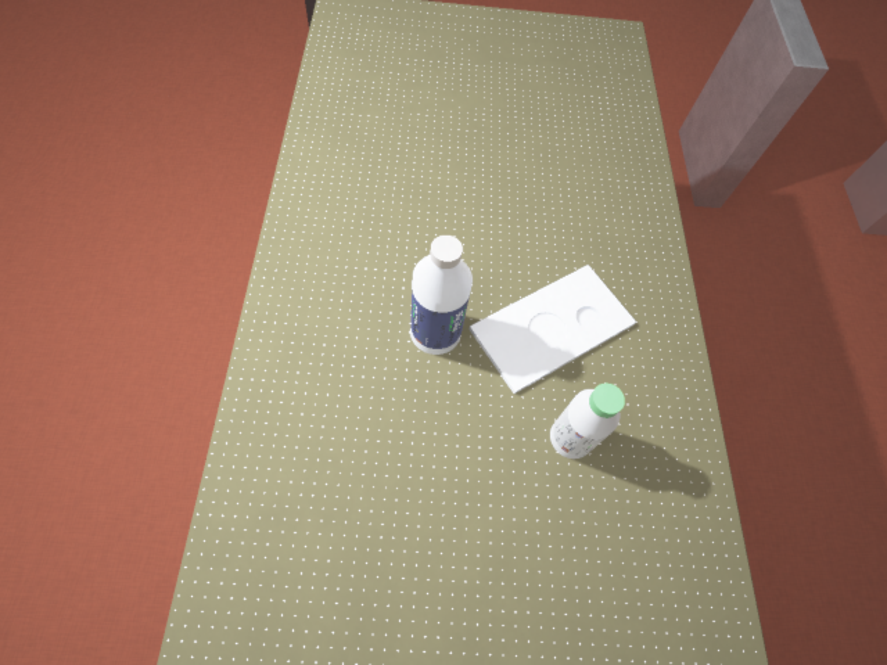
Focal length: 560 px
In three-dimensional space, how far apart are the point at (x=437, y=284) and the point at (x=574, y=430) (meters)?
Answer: about 0.200 m
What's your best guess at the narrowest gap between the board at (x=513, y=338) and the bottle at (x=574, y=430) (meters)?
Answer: about 0.052 m
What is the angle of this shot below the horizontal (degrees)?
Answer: about 62°
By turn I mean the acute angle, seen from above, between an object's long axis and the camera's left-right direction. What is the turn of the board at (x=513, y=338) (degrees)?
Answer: about 32°
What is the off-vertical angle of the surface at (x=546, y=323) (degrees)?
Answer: about 90°
